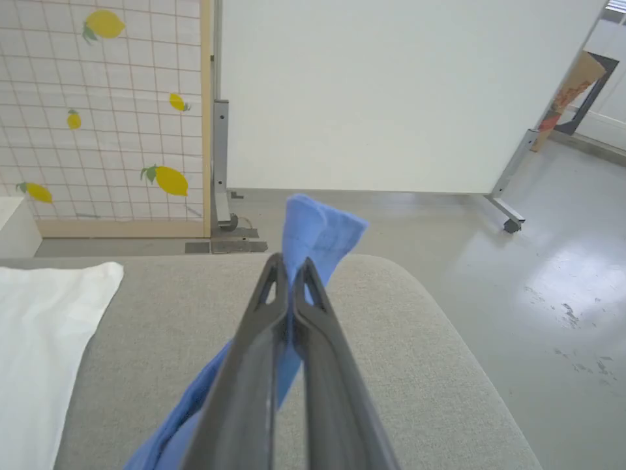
the spot at pixel 12,441 vs the grey table at 175,314 farther: The grey table at 175,314.
nearest pick (the spot at pixel 34,55, the spot at pixel 75,403): The spot at pixel 75,403.
the spot at pixel 473,128 camera distance: 116.2 centimeters.
est. distance the grey table at 175,314 to the spot at pixel 364,190: 98.0 centimeters.
the spot at pixel 364,190 distance from viewpoint: 122.5 centimeters.
the spot at pixel 190,69 distance from viewpoint: 67.8 centimeters.
